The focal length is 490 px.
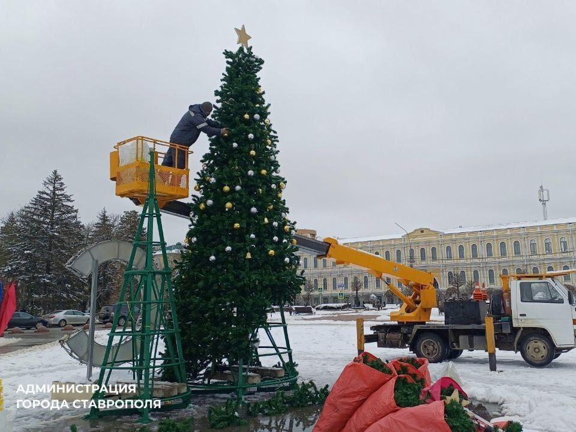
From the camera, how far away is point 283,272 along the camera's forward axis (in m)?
9.06

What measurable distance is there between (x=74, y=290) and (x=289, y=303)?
151ft

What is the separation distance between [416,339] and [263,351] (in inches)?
219

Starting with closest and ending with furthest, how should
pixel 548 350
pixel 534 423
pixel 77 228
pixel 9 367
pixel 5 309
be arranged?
pixel 534 423
pixel 548 350
pixel 9 367
pixel 5 309
pixel 77 228

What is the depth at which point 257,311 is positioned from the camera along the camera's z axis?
867 centimetres

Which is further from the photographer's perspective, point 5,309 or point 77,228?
point 77,228

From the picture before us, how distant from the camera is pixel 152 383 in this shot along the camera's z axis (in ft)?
25.7

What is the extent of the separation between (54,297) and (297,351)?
3883cm

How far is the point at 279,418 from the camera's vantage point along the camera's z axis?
7549 mm

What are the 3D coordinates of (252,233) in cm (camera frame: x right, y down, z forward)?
(-63, 32, 887)

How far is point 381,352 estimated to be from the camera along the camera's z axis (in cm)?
1666

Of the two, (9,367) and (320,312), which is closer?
(9,367)

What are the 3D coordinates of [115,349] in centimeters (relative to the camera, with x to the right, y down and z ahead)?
(-352, 273, 1034)

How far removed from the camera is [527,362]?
12.6 meters

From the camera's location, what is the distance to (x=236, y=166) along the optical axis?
360 inches

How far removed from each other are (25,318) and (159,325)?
32.8 meters

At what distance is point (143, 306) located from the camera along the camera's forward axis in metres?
8.56

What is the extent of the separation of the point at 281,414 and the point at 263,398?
1466mm

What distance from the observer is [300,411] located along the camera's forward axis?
26.0 feet

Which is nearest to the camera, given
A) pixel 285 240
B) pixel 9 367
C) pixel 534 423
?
pixel 534 423

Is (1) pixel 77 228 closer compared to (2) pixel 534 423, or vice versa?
(2) pixel 534 423

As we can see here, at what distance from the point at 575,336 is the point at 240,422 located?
9419 mm

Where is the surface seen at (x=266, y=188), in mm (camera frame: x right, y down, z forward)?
(-402, -522, 9464)
